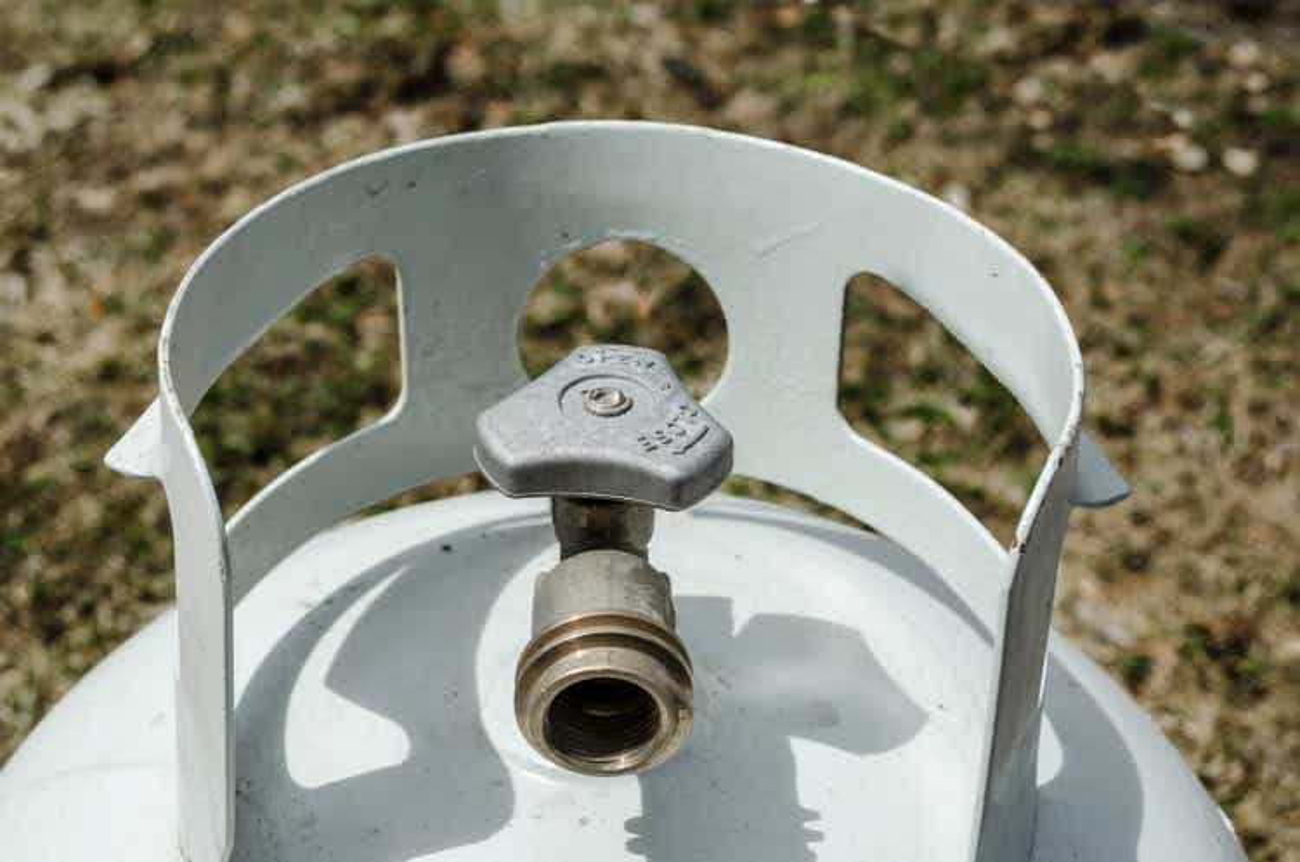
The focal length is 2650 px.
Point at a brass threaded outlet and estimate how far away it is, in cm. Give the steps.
Position in the image: (604, 666)
Opposite edges: (600, 550), (607, 774)
Size in pixels = √((607 - 600)² + (774 - 550)²) = 224 px
Real size ≈ 4.2 cm
Distance from the camera = focal length × real size / size in pixels = 2650 × 4.2 / 224 = 49.7 cm
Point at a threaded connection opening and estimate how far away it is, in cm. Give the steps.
Position in the image: (602, 722)
Opposite edges: (543, 725), (661, 718)
Size in pixels = √((661 - 543)² + (725 - 718)²) = 118 px
Real size ≈ 2.2 cm
Distance from the camera = focal length × real size / size in pixels = 2650 × 2.2 / 118 = 49.4 cm
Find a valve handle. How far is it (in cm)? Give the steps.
Position in the image: (605, 432)
Opposite edges: (475, 429), (730, 437)
Size in pixels = √((730 - 475)² + (437 - 429)²) = 255 px
Real size ≈ 4.8 cm
Distance from the camera = focal length × real size / size in pixels = 2650 × 4.8 / 255 = 49.9 cm
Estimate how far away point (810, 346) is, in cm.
59.1
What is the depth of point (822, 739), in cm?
54.2
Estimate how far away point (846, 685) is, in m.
0.56
